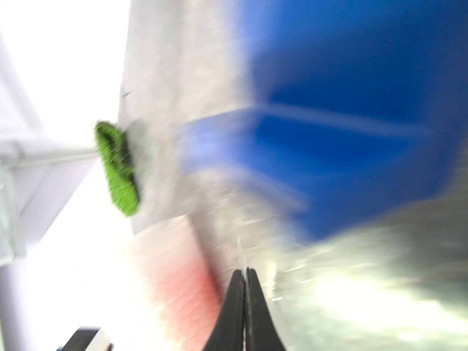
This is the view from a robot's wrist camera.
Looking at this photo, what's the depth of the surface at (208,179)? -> That's 20.2 centimeters.
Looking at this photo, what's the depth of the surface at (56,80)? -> That's 43.7 centimeters.
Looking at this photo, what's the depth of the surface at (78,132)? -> That's 65.9 centimeters.
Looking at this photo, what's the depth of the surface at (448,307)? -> That's 7.0 centimeters.
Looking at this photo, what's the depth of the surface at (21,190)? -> That's 69.2 centimeters.
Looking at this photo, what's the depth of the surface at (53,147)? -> That's 70.4 centimeters.
